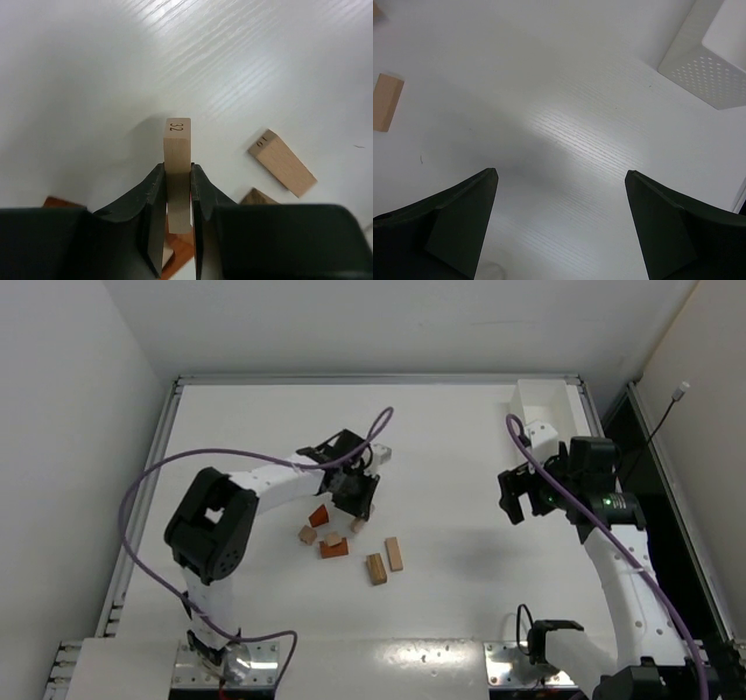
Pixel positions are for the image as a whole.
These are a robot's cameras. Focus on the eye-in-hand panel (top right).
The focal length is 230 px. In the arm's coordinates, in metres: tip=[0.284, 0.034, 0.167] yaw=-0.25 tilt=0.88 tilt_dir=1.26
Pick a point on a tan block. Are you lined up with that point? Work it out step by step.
Tan block: pixel (385, 103)
Going straight down, the gripper lands at: (551, 160)
Gap right in the image ≈ -0.221 m
Gap up in the image ≈ 0.078 m
Image right, in the arm's axes = (cos(yaw), sin(yaw)) = (cos(-0.25), sin(-0.25)) = (0.969, -0.247)
Image up, in the arm's axes = (-sin(yaw), cos(yaw)) = (0.247, 0.969)
Move = gap right * image right + gap up * image up = -0.221 * (0.969, -0.247) + 0.078 * (0.247, 0.969) = (-0.195, 0.130) m
Target = tip + move = (0.284, 0.034) + (-0.195, 0.130) = (0.089, 0.164) m
Distance to move = sqrt((-0.195)^2 + 0.130^2) = 0.234 m
Lined up (within 0.02 m)? 0.234 >= 0.02, so no
